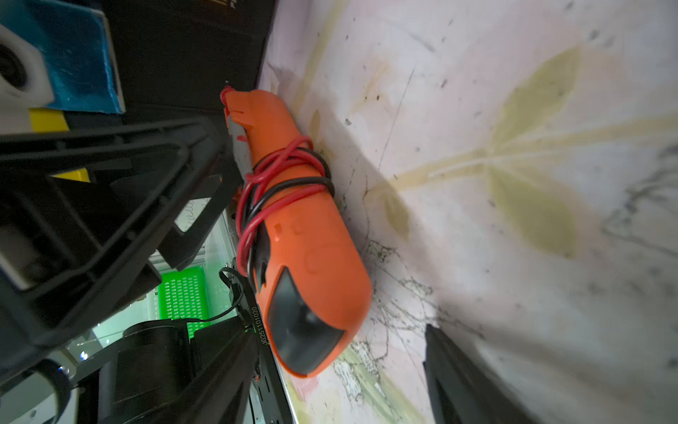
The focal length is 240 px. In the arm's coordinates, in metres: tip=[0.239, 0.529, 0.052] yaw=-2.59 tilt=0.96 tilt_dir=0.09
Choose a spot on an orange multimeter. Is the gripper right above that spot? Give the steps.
Orange multimeter: at (300, 262)
Spot straight below the gripper: (336, 344)
Offset right in the picture ~ -0.012 m
Offset up in the picture ~ 0.031 m
Picture right, in the arm's axes = (cos(yaw), sin(yaw)) = (cos(-2.59), sin(-2.59)) = (-0.852, -0.524)
Picture up, in the arm's axes = (-sin(yaw), cos(yaw)) = (0.524, -0.852)
Move = offset right * picture right + offset up * picture up = -0.012 * (-0.852, -0.524) + 0.031 * (0.524, -0.852) = (0.026, -0.020) m
New position = tip + move = (0.239, 0.529) + (0.026, -0.020) = (0.265, 0.509) m
Length of the move = sqrt(0.026**2 + (-0.020)**2) = 0.033 m
Lined up (within 0.02 m)? 0.033 >= 0.02, so no
